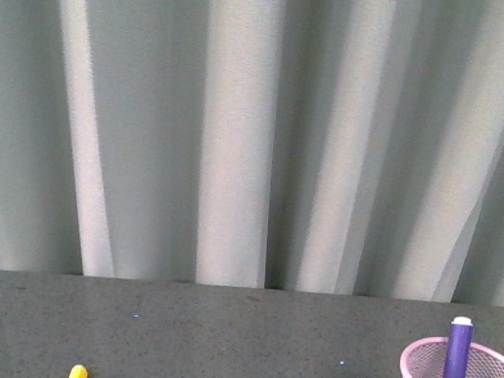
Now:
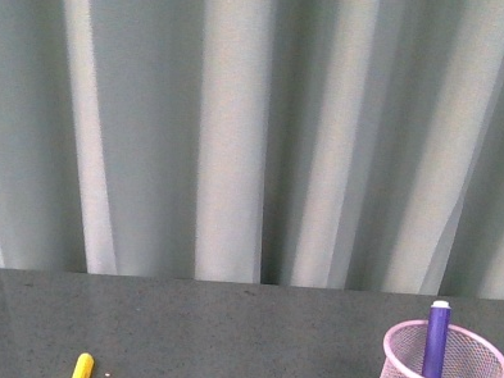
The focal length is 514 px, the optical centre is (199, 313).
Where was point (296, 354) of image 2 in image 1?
[303, 366]
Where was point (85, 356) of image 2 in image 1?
[78, 368]
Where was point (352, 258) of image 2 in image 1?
[361, 262]
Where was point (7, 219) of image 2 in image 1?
out of view
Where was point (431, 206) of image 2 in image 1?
[446, 210]
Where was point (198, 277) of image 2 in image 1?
[199, 281]
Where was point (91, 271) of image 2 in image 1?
[87, 273]
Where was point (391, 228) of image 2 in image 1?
[403, 232]
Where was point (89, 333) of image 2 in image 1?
[83, 342]
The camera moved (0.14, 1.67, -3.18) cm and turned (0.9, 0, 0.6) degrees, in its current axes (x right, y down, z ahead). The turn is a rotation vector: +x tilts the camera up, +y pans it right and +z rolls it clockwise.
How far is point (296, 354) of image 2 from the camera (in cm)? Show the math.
In image 1: (303, 366)
Lens distortion: small
Corrected for the turn = (303, 366) rotated by (-0.9, 0, -0.6) degrees = (304, 373)
Parallax in y = 373 - 354 = 19 px
Pixels from centre = 373 - 313 = 60 px
Depth = (focal length * move down - pixels from centre * move ahead) / parallax = (514 * 1.67 - 60 * (-3.18)) / 19 = (858.38 - (-190.8)) / 19 = 1049.18 / 19 = 55.2 cm
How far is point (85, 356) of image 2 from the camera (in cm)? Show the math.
In image 1: (78, 368)
Lens distortion: small
Corrected for the turn = (78, 368) rotated by (-0.9, 0, -0.6) degrees = (78, 377)
Parallax in y = 377 - 356 = 21 px
Pixels from centre = 377 - 313 = 64 px
Depth = (focal length * move down - pixels from centre * move ahead) / parallax = (514 * 1.67 - 64 * (-3.18)) / 21 = (858.38 - (-203.52)) / 21 = 1061.9 / 21 = 50.6 cm
